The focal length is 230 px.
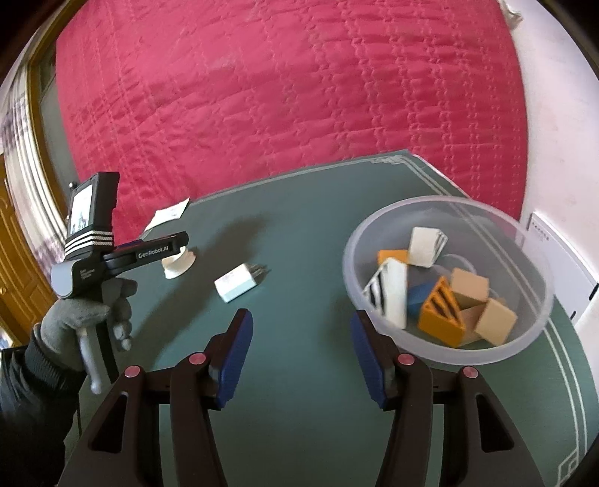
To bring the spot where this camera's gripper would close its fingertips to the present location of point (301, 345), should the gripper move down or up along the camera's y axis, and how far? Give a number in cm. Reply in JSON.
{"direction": "down", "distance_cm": 4.6}

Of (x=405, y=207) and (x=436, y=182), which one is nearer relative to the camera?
(x=405, y=207)

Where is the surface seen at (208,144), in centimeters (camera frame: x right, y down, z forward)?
(-25.3, -30.4, 55.3)

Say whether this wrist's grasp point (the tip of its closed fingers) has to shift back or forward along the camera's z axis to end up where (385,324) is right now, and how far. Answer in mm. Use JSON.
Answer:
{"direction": "forward", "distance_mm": 21}

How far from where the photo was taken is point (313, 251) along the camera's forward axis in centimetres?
29.9

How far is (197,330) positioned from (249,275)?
0.301 feet

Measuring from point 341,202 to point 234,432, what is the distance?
0.359 metres

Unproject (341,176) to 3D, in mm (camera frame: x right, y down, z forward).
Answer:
(89, -167, 475)

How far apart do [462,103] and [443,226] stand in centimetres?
47.8

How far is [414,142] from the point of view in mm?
507

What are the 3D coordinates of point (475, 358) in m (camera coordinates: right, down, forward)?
(0.115, 0.068, 0.107)

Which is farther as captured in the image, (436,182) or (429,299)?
(436,182)

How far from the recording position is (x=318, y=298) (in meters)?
0.236

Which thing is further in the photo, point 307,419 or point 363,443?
point 307,419

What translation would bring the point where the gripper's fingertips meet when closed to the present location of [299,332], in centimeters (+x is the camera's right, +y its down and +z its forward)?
(-0.2, 3.6, 7.9)

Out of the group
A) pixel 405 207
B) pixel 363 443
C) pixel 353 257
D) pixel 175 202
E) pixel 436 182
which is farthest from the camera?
pixel 175 202

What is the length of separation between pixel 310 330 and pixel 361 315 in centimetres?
11.4

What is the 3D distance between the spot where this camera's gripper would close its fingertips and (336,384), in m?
0.077

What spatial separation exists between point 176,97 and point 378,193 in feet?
1.945

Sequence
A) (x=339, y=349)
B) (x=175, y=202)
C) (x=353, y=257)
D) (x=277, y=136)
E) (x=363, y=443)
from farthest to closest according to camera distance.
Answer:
(x=175, y=202) > (x=277, y=136) > (x=353, y=257) > (x=339, y=349) > (x=363, y=443)

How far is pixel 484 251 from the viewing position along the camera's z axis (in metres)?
0.210

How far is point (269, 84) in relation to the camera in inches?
17.90

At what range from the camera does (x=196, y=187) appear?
0.627m

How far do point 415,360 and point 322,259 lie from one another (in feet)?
0.706

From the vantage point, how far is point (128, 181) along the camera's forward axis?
0.613 m

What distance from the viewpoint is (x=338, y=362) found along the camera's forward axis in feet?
0.572

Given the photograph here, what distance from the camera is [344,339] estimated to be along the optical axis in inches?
7.48
